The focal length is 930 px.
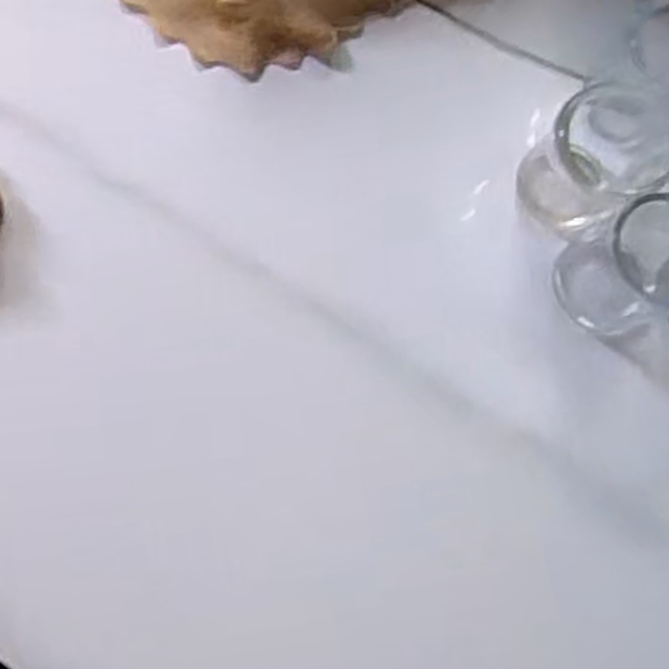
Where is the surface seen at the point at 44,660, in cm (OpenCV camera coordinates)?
(-13.4, 15.1, 41.7)

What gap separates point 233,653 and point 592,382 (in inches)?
8.85

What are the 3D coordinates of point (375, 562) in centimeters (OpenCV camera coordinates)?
(1.7, 11.0, 46.5)

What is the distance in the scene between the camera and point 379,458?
47.3cm

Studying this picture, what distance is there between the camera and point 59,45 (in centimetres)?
48.0

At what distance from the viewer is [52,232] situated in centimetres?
45.7

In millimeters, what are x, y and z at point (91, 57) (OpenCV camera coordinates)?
(-130, -149, 482)

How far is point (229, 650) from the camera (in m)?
0.438

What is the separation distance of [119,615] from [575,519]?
23.0cm

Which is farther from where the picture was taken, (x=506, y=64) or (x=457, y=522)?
(x=506, y=64)

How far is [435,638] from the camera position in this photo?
1.518ft

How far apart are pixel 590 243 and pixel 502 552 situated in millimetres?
165

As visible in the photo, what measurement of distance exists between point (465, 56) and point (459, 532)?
0.251 meters

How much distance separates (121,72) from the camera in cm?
48.2

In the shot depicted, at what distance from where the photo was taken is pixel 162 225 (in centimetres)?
46.9

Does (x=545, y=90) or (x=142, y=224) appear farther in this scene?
(x=545, y=90)

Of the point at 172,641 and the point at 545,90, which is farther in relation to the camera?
the point at 545,90

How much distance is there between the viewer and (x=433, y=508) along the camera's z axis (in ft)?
1.556

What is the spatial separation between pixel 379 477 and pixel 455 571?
5.7 centimetres

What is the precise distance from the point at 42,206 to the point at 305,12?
17.5 cm

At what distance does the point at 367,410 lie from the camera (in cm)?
47.5
